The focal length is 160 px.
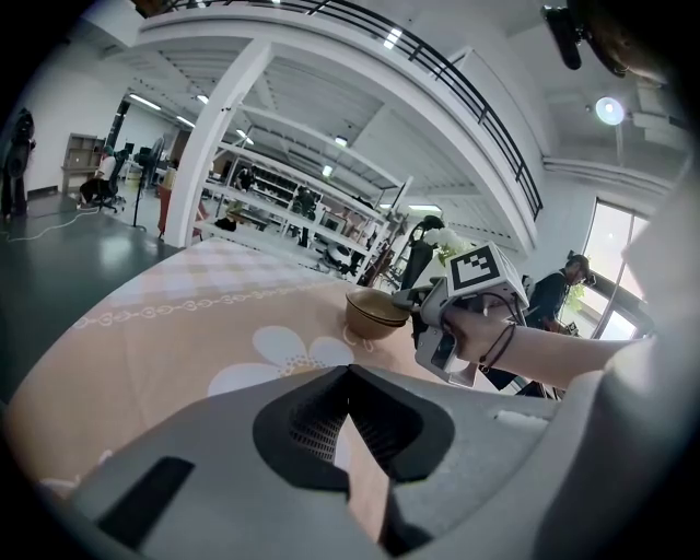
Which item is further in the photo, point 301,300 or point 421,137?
point 421,137

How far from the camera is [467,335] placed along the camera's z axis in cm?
15.9

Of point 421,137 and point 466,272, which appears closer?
point 466,272

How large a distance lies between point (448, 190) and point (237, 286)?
3.614m

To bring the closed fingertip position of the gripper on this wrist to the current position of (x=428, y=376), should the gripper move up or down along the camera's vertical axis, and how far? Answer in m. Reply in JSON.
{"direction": "down", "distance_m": 0.112}

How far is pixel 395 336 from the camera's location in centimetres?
33.0

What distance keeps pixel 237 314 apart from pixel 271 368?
90 millimetres

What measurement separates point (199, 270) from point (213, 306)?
98 millimetres

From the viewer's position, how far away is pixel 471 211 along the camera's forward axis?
2939 millimetres

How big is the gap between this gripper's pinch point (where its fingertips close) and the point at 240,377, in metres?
0.114

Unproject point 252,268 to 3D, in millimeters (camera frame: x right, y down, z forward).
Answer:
(-197, -26, 316)

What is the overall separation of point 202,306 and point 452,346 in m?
0.307

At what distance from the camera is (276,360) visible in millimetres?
163

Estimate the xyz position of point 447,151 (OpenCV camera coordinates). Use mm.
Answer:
(1242, -1598, 1539)

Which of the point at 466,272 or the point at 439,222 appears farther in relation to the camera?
the point at 439,222

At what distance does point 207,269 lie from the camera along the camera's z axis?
0.235m

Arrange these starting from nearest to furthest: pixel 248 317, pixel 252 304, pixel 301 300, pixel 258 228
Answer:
1. pixel 248 317
2. pixel 252 304
3. pixel 301 300
4. pixel 258 228

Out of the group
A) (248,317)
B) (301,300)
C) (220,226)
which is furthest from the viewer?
(220,226)

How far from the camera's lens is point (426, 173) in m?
2.666

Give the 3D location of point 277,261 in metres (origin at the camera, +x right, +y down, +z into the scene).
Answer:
(-0.180, -0.049, 0.407)

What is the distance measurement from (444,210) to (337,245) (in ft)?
11.490

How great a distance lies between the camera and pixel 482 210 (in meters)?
2.628

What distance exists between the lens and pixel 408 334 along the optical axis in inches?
14.44

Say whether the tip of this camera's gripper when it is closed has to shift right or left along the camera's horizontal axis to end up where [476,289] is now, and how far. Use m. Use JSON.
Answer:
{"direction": "right", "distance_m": 0.124}

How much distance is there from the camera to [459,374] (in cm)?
15.7

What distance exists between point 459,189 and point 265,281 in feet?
11.183

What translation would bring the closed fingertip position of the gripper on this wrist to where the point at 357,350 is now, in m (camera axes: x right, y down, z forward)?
(0.007, 0.053, 0.130)
